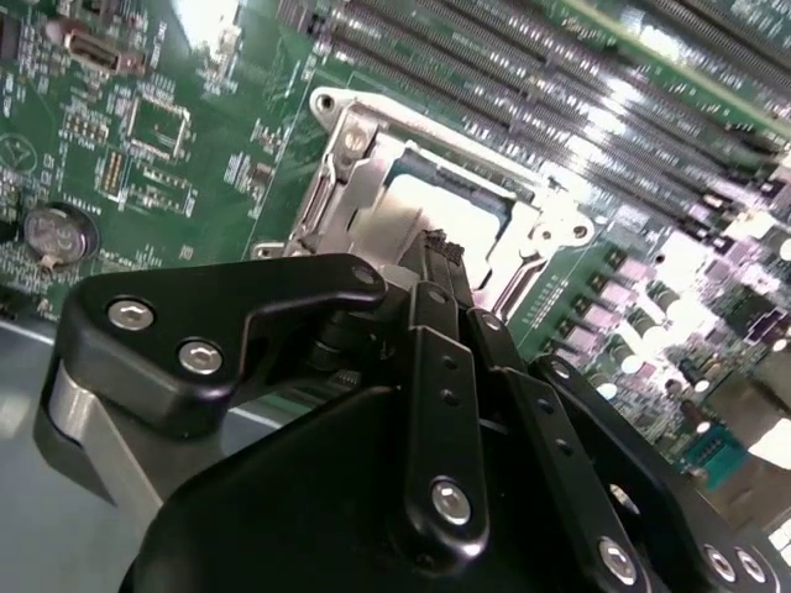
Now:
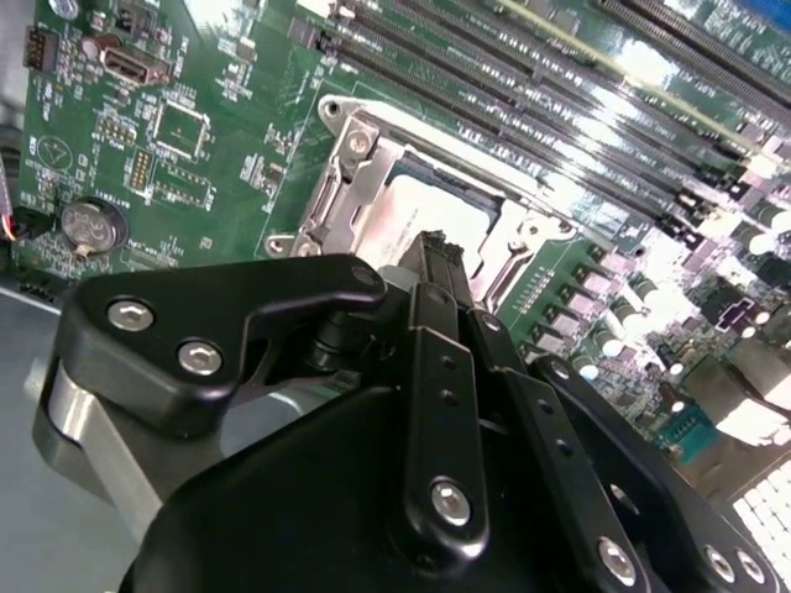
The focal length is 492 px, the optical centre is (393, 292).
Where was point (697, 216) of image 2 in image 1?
[725, 218]
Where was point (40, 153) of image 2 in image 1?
[0, 153]
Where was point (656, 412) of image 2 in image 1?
[677, 433]
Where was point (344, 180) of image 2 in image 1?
[339, 181]
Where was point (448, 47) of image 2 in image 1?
[452, 34]
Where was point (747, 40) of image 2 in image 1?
[776, 25]
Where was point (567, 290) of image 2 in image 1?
[583, 302]
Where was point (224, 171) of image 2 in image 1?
[206, 172]
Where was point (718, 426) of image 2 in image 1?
[750, 450]
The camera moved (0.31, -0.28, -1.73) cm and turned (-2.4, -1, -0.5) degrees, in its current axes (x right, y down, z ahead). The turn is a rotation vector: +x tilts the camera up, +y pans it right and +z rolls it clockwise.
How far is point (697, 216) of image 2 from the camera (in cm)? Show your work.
Match in image 1: (725, 218)
Lens distortion: small
With the camera's turn undone = (725, 218) rotated by (2.4, 1, 0.5) degrees = (741, 199)
Shift in x = 741 - 697 = 44 px
Pixels from centre = 741 - 393 = 348 px
Depth = (focal length · move right - pixels from centre · move ahead) / shift = (492 · 0.31 - 348 · (-1.73)) / 44 = (152.52 - (-602.04)) / 44 = 754.56 / 44 = 17.1 cm
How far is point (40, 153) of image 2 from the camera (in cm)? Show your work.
Match in image 1: (0, 153)
Lens distortion: small
With the camera's turn undone = (0, 153) rotated by (2.4, 1, 0.5) degrees = (10, 129)
Shift in x = 10 - 40 = -30 px
Pixels from centre = 10 - 393 = -383 px
Depth = (focal length · move right - pixels from centre · move ahead) / shift = (492 · 0.31 - (-383) · (-1.73)) / (-30) = (152.52 - 662.59) / (-30) = -510.07 / (-30) = 17.0 cm
